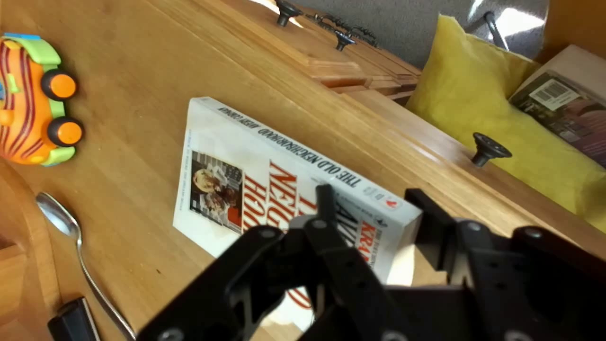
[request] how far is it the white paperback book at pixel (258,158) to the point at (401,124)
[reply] ~12.5 centimeters
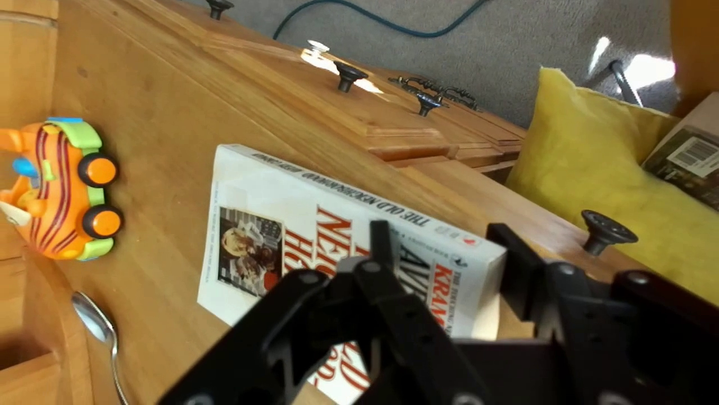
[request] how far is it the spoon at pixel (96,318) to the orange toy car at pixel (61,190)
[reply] ~13.2 centimeters
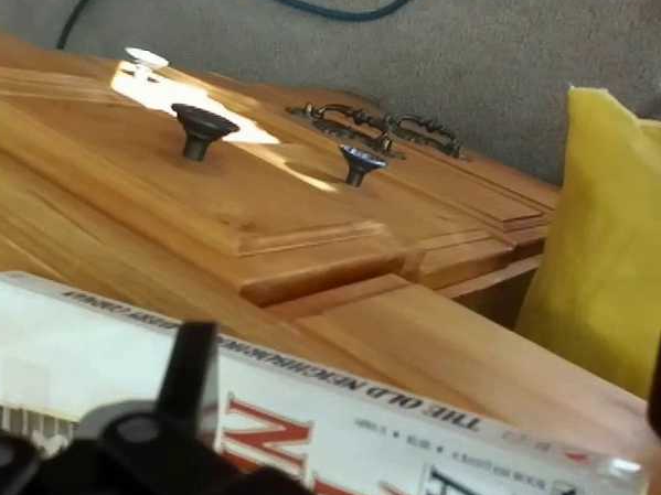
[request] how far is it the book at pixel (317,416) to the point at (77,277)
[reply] ~9.8 centimeters
